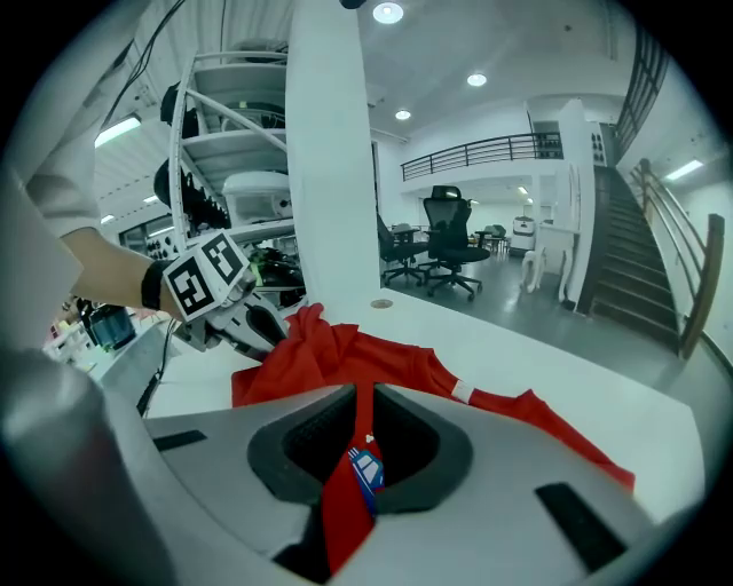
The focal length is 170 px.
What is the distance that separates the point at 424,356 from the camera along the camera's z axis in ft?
0.722

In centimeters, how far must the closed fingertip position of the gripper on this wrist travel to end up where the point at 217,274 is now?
17.7

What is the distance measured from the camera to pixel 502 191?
408.8 centimetres

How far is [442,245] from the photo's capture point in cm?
161.1

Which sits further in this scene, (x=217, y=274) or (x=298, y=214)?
(x=298, y=214)

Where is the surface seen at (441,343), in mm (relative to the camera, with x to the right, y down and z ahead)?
(128, 75, 275)

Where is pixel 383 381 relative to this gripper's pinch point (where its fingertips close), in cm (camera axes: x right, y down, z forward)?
(2.8, 5.1, 9.9)

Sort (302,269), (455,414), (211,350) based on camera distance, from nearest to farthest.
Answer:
(455,414)
(211,350)
(302,269)

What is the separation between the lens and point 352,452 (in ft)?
0.417

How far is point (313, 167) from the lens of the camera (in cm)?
43.3

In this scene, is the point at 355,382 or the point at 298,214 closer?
the point at 355,382

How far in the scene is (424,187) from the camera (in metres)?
5.620

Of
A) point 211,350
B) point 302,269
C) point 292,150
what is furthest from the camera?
point 302,269

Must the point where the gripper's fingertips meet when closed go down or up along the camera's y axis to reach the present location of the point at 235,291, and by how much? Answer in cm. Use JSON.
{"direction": "up", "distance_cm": 6.4}

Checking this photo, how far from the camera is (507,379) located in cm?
18.2

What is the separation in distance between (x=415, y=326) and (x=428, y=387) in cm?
16.0

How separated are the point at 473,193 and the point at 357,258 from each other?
658.3 centimetres

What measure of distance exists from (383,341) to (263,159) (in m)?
1.128

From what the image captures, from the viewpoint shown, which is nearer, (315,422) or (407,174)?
(315,422)

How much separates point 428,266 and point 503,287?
1.085 metres

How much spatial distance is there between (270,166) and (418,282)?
1797mm

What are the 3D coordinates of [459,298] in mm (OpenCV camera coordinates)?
(942, -15, 1615)

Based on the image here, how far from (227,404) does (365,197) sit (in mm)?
654

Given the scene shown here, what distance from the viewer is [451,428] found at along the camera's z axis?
61mm

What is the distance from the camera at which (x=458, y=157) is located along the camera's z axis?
13.959ft

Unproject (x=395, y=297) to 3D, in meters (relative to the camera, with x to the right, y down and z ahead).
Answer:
(0.082, -0.007, 0.476)

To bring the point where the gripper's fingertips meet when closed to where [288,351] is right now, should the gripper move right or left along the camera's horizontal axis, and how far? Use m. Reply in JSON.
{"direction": "left", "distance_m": 0.095}
